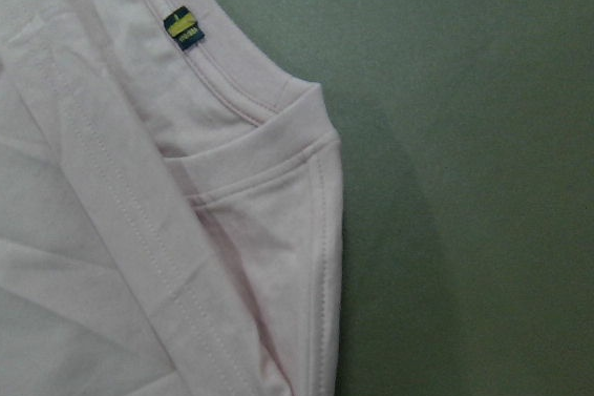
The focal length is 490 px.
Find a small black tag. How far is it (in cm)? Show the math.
Pixel: (182, 26)
Opposite edges: (172, 12), (194, 43)
Size in pixels = √((194 − 172)² + (43 − 12)²) = 38 px
Actual size ≈ 1.6 cm
Distance = focal length × actual size / size in pixels = 490 × 1.6 / 38 = 20.6 cm
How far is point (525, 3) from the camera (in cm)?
18.9
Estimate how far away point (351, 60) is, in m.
0.20
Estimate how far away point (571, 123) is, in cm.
18.3
